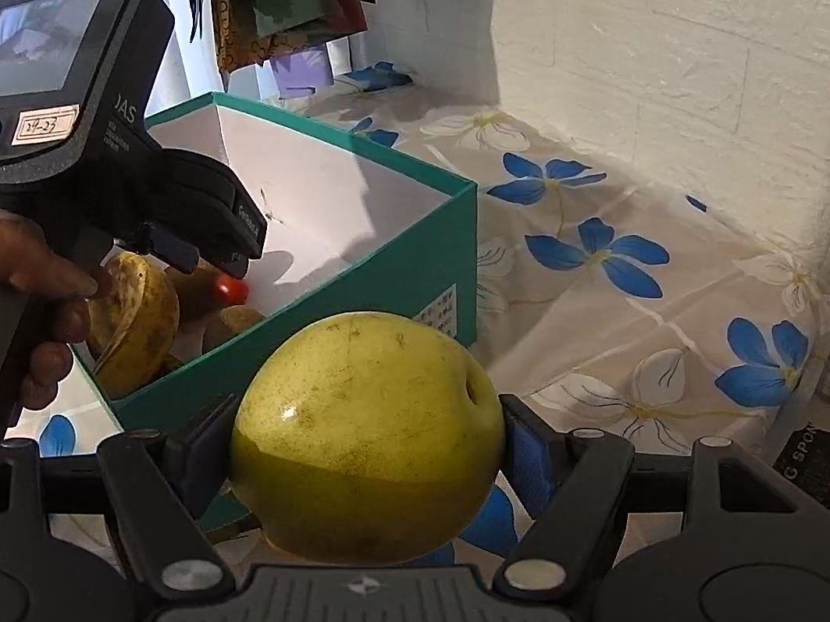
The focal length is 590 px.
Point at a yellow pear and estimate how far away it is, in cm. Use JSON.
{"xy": [367, 435], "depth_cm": 10.2}
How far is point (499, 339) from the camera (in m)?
0.354
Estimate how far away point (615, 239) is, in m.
0.414
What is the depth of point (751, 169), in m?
0.383
